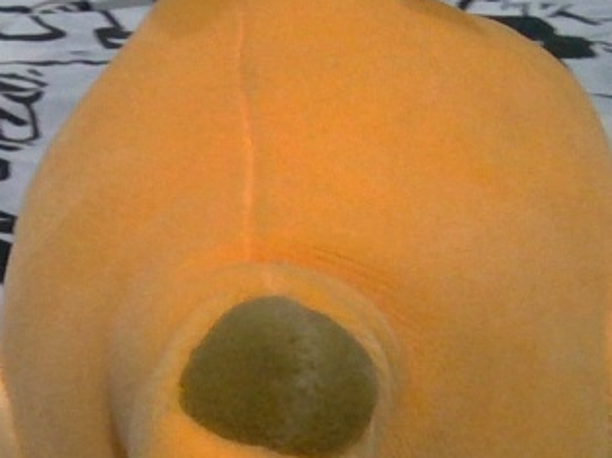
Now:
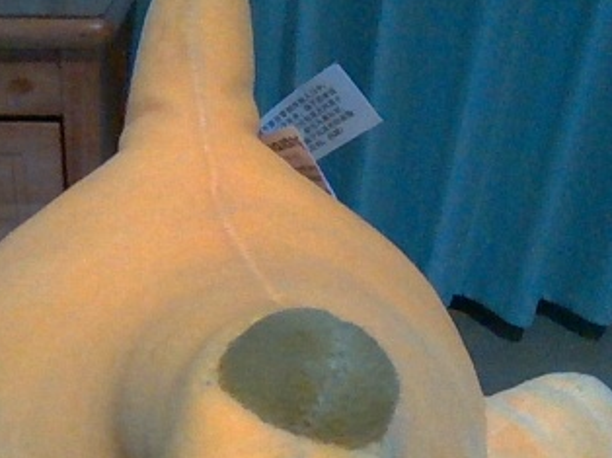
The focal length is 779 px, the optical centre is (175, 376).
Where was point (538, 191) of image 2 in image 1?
hidden
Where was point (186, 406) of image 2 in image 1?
moved
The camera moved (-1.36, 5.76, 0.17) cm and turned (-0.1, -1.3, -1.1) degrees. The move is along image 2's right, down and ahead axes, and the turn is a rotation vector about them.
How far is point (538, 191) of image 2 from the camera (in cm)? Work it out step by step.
Match in image 1: hidden, so can't triangulate
Estimated depth ≈ 117.5 cm
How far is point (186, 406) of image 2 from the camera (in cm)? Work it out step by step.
Match in image 1: it moved, so can't triangulate
Estimated depth ≈ 7.6 cm
